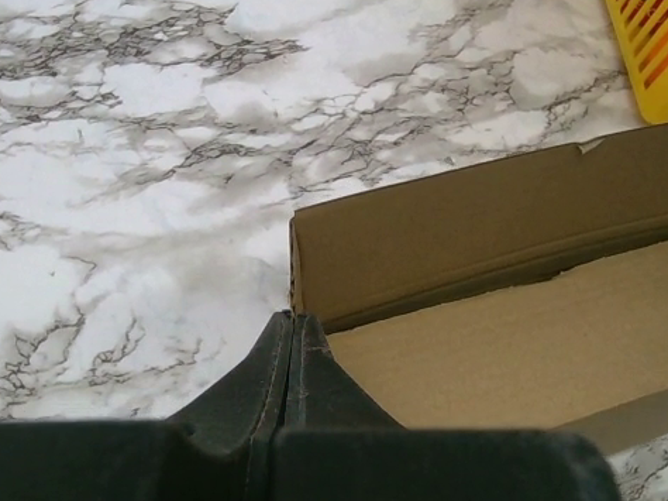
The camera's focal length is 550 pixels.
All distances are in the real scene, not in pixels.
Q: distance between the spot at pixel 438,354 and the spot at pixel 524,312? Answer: about 3.6 cm
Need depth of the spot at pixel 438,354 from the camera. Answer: about 18.1 cm
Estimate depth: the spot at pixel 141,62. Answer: about 33.1 cm
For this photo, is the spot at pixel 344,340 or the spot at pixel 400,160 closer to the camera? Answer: the spot at pixel 344,340
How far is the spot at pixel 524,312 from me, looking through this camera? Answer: about 19.2 cm
